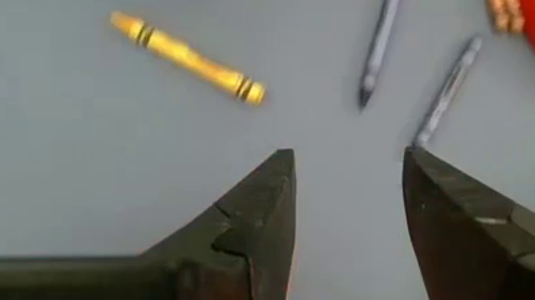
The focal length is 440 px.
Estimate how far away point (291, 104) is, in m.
0.253
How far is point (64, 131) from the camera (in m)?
0.227
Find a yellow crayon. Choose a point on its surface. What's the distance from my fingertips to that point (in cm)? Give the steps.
Where the fingertips would meet: at (352, 179), depth ≈ 10.9 cm
Yellow crayon: at (247, 89), depth ≈ 24.2 cm
Ahead = object depth - fingertip depth = 24.2 - 10.9 = 13.3 cm
Right of the fingertips ≈ -4.4 cm
Down from the fingertips ≈ -2.6 cm
Straight-line distance = sqrt(ahead^2 + right^2 + down^2) = sqrt(13.3^2 + (-4.4)^2 + (-2.6)^2) = 14.2 cm
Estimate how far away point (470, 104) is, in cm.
27.7
